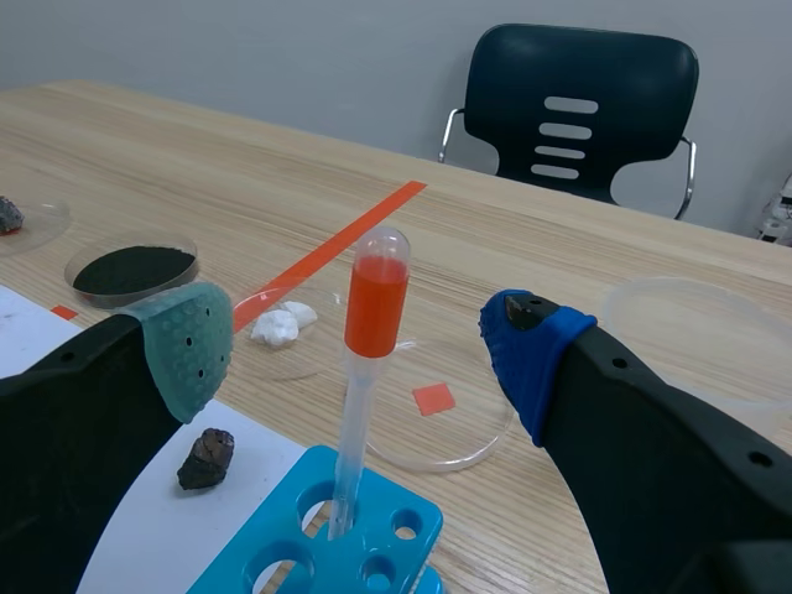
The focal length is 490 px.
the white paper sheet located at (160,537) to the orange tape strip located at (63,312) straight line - 19.2 centimeters
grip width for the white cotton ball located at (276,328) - 2.7 centimeters
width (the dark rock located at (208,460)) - 1.8 centimeters
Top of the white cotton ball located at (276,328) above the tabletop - 1.6 centimeters
